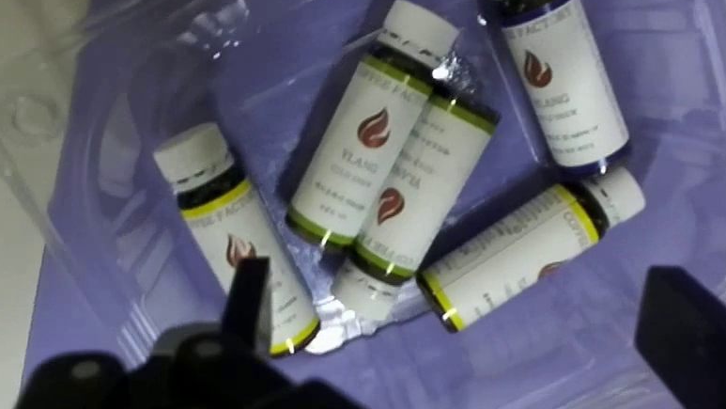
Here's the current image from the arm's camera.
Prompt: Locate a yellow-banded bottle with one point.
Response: [530, 254]

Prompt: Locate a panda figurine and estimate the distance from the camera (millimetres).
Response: I don't see any panda figurine in this image.

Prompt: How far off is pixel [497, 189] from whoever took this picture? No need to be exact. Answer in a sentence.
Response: The camera is 244 mm from pixel [497, 189].

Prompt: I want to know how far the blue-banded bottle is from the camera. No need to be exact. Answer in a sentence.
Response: The depth is 216 mm.

